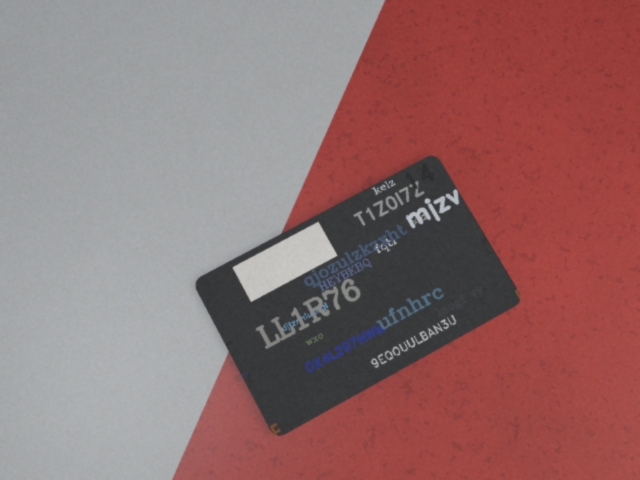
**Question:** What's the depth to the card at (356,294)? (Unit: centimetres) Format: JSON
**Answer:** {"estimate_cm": 30.0}

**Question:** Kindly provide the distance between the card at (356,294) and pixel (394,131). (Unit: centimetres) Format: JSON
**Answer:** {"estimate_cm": 5.4}

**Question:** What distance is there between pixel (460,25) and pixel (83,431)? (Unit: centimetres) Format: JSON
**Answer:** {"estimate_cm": 17.4}

